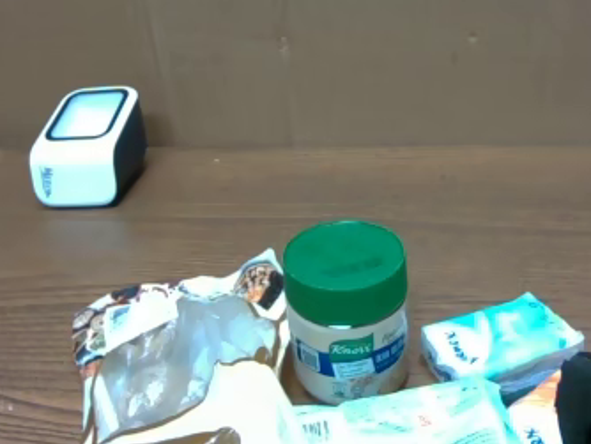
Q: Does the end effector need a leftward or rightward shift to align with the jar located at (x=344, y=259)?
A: right
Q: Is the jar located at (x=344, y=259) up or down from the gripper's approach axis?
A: down
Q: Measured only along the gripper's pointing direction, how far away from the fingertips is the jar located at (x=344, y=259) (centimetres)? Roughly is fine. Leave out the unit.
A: 18
